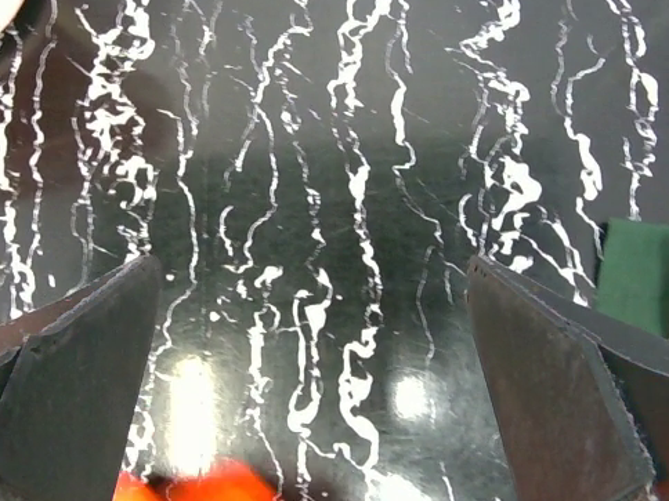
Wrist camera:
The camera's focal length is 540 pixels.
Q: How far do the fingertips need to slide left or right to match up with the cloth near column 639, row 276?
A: 232 millimeters to the right
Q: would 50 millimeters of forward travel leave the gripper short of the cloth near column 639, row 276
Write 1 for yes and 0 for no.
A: 1
